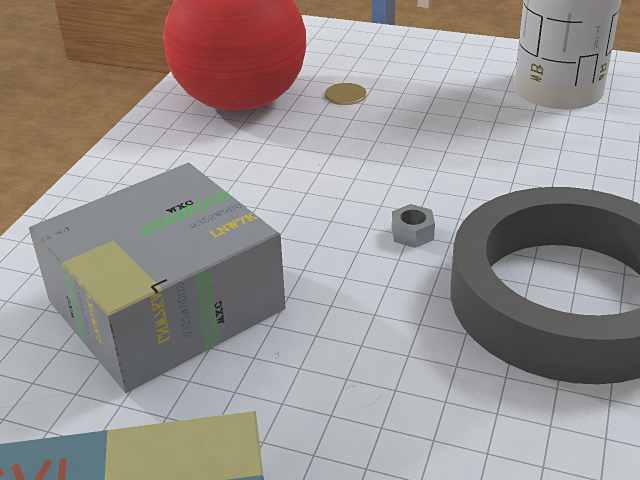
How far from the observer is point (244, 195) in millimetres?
459

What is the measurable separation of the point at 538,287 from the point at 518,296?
0.045 metres

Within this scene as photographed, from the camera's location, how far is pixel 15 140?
7.625ft

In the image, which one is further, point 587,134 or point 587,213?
point 587,134

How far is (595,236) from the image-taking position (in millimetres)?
410

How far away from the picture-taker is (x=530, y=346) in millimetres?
345

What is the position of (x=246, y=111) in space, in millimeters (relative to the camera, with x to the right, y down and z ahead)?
(-44, -77, 530)

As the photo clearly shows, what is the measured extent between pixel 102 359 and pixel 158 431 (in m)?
0.083

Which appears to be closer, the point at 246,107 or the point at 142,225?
the point at 142,225

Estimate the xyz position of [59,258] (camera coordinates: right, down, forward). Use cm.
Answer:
(-10.3, 0.7, 35.2)

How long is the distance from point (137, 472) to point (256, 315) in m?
0.116

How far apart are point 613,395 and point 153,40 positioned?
237.7cm

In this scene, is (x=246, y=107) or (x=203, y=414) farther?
(x=246, y=107)

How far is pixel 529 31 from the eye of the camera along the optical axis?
50.9cm

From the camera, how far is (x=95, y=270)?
0.345m

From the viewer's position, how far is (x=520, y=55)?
526 mm

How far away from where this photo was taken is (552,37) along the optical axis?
49.8 centimetres
